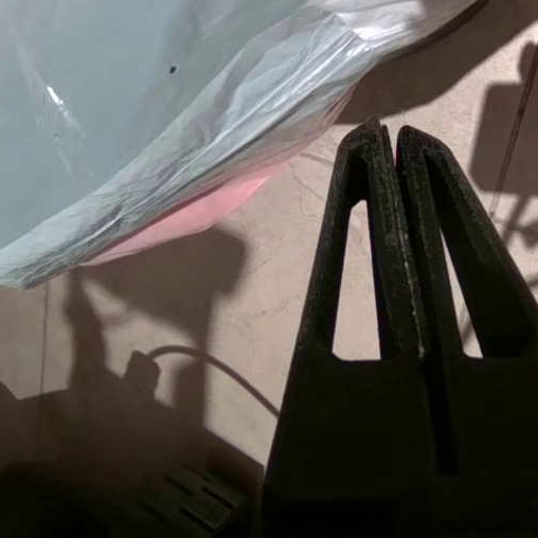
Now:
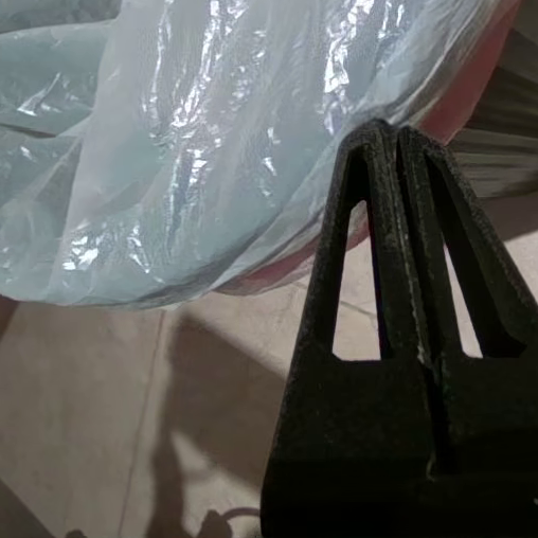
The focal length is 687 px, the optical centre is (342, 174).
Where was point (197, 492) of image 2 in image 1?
[119, 336]
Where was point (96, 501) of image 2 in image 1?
[12, 354]
